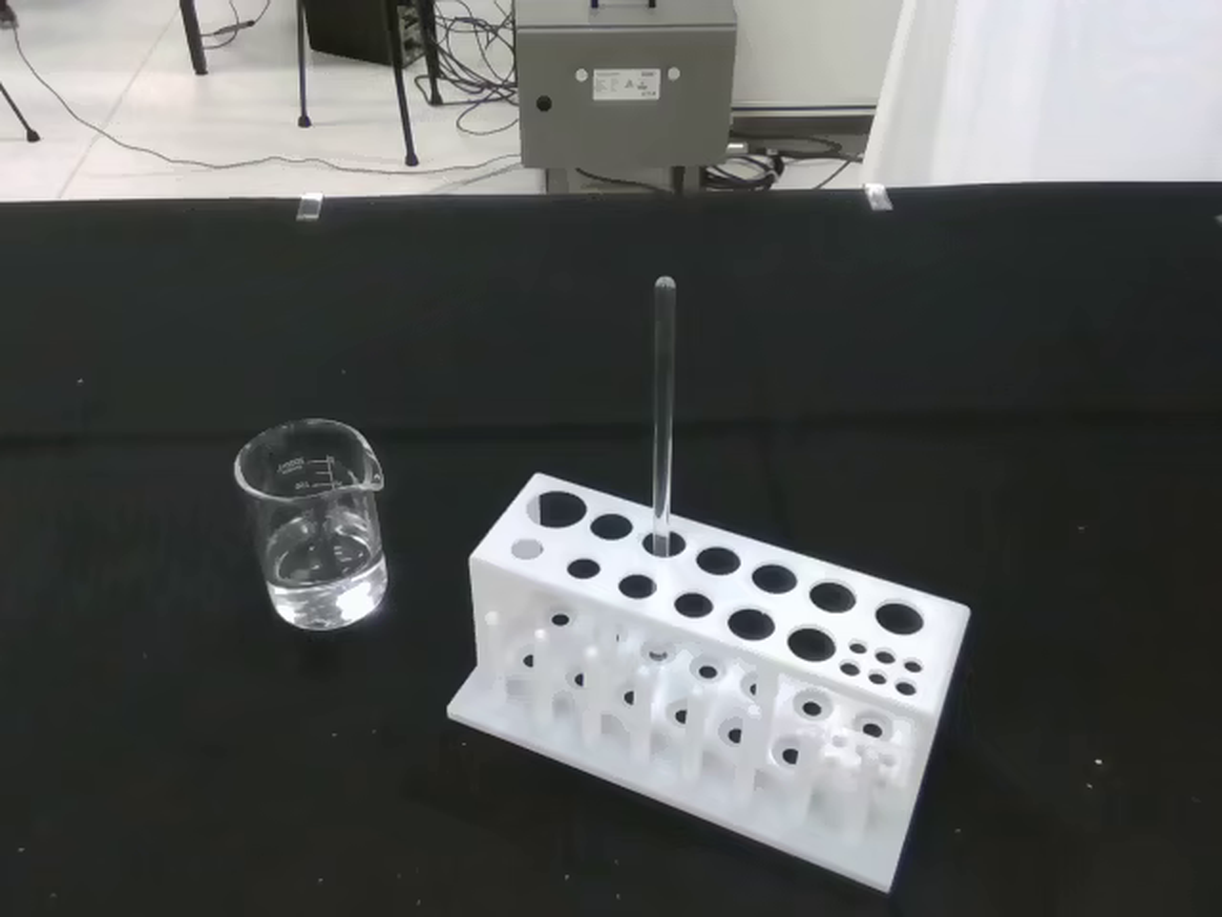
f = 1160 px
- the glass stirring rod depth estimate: 455 millimeters
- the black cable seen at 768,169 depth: 2694 millimeters
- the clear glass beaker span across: 63 millimeters
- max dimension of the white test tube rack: 227 millimeters
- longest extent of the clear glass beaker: 113 millimeters
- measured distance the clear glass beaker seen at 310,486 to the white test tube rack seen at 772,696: 286 millimeters
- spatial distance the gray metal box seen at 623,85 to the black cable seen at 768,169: 466 millimeters
